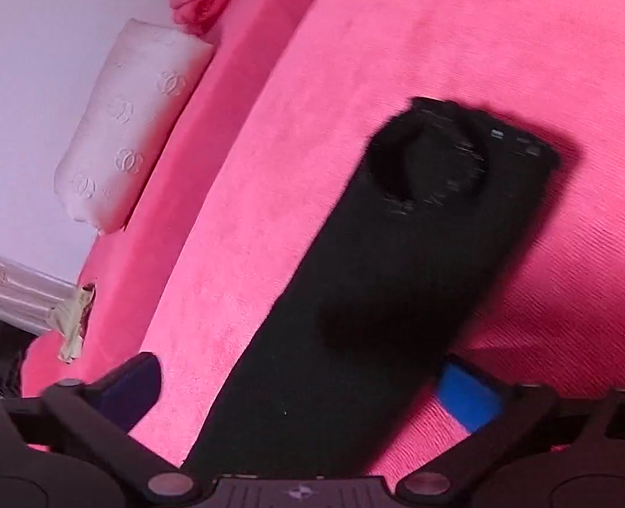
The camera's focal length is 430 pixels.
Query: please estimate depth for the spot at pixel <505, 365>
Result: Depth: 12.9 centimetres.
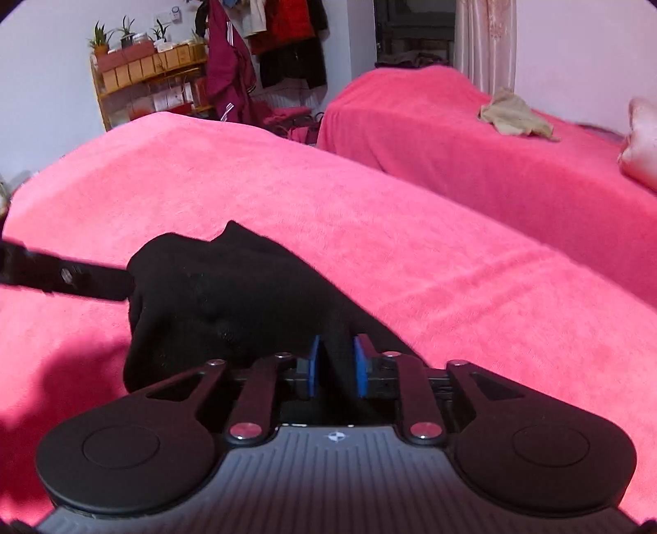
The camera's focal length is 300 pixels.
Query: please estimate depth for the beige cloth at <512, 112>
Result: Depth: 69.3 centimetres.
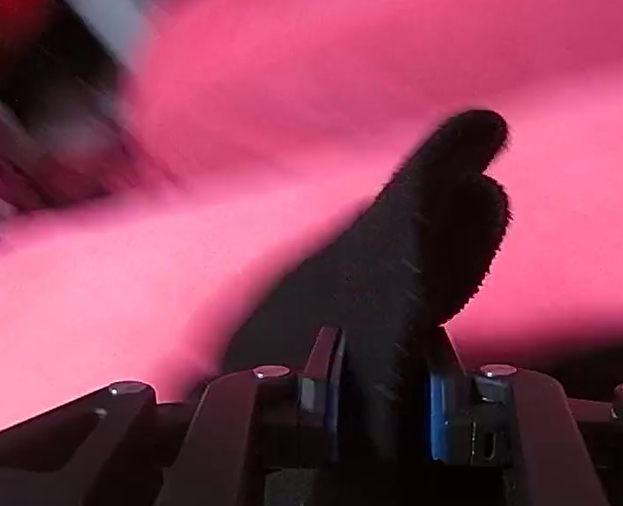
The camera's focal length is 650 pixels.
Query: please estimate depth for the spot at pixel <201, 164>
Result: Depth: 121.8 centimetres.
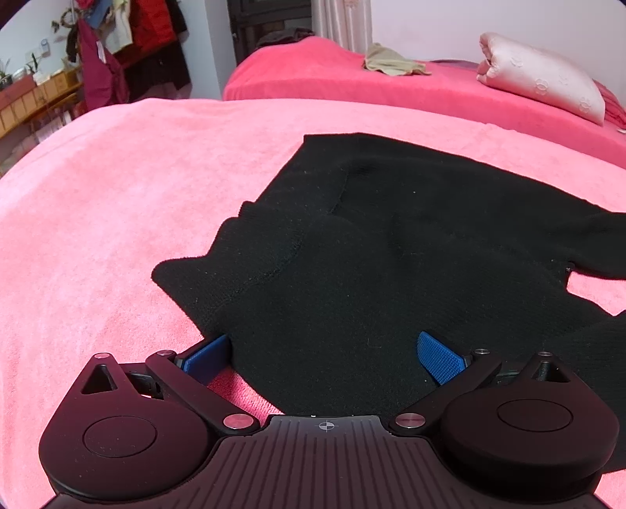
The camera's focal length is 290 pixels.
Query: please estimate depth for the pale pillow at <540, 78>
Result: Depth: 59.2 centimetres.
